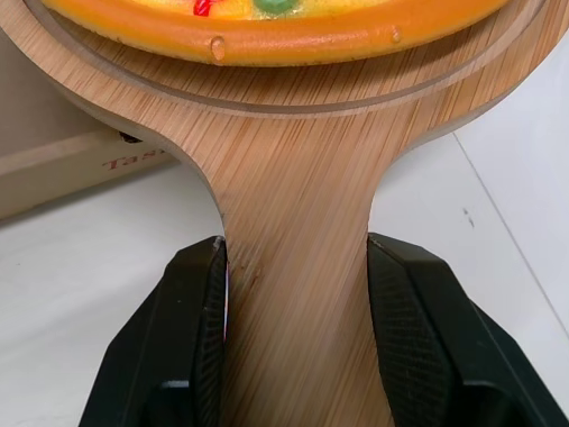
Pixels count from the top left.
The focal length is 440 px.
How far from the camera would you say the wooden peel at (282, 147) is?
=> About 10 cm.
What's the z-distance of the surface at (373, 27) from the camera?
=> About 9 cm.
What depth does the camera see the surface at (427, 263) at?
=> About 8 cm.
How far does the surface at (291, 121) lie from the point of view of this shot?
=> About 11 cm.
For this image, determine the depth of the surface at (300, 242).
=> About 10 cm.
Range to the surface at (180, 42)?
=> About 9 cm.
